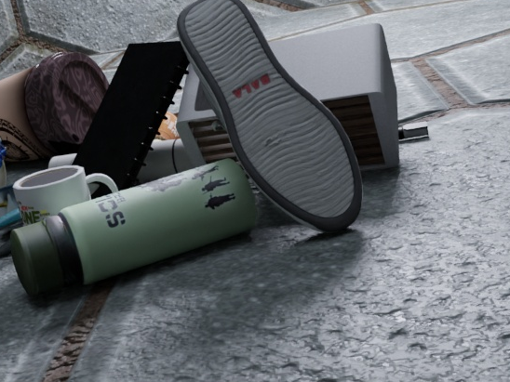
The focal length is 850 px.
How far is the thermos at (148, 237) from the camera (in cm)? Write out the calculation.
Edges: (15, 266), (252, 189)
Actual span parallel to the image plane ≈ 23.9 cm
Span in the image = √((252 - 15)² + (266 - 189)²) = 249 px
Depth = focal length · actual span / span in the image = 850 · 23.9 / 249 = 81.6 cm
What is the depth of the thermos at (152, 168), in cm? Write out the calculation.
Edges: (48, 167), (183, 145)
Actual span parallel to the image plane ≈ 18.1 cm
Span in the image = √((183 - 48)² + (167 - 145)²) = 137 px
Depth = focal length · actual span / span in the image = 850 · 18.1 / 137 = 112.3 cm
